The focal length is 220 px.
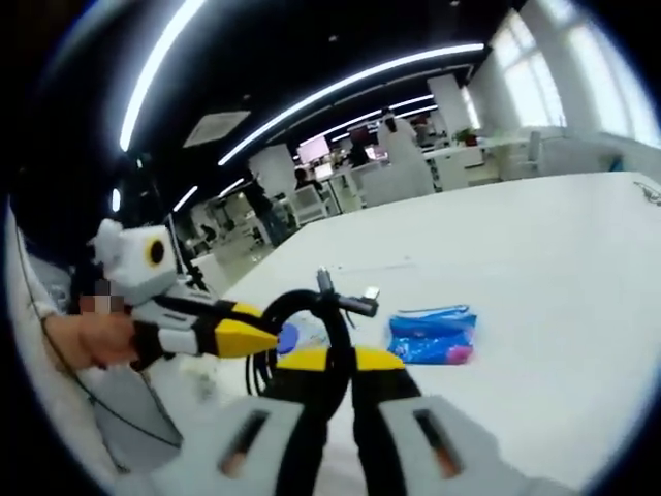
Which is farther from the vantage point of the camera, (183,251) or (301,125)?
(301,125)

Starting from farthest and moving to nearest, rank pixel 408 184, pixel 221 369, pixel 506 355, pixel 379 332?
pixel 408 184 → pixel 221 369 → pixel 379 332 → pixel 506 355

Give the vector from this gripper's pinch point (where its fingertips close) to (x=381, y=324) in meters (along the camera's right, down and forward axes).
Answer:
(0.063, 0.074, 0.238)

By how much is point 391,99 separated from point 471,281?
569.0cm

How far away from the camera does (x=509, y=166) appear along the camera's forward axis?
2.098m

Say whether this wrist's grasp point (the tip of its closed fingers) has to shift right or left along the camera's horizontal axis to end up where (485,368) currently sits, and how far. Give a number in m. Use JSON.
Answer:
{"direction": "right", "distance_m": 0.179}

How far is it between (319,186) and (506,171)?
113.06 inches

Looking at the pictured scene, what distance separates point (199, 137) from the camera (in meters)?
2.593

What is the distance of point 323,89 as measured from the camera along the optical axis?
3.055 m

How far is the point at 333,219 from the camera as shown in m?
1.202

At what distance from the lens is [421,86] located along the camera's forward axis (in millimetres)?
3975

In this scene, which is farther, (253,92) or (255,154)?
(255,154)

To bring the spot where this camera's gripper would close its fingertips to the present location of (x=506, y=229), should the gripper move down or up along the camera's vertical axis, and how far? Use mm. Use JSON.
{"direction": "up", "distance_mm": 114}

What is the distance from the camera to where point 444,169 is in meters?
2.548

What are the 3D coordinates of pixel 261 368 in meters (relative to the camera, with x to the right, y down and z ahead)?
(-0.064, 0.096, 0.153)

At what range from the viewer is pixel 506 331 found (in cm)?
23.2

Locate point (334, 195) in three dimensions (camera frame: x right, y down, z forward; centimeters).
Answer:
(-10.0, -104.3, 393.5)

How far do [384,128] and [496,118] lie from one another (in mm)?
3112

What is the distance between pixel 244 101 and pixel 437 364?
3.753 m

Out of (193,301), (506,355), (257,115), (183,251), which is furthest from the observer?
(257,115)

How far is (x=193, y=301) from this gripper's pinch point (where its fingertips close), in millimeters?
150

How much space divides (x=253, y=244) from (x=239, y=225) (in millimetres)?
829

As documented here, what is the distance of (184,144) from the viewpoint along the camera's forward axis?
2.448m

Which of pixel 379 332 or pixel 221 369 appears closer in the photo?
pixel 379 332

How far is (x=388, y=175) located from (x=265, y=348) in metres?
1.391

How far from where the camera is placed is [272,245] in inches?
172.30

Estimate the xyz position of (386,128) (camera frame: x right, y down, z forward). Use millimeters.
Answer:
(580, -1517, 2316)
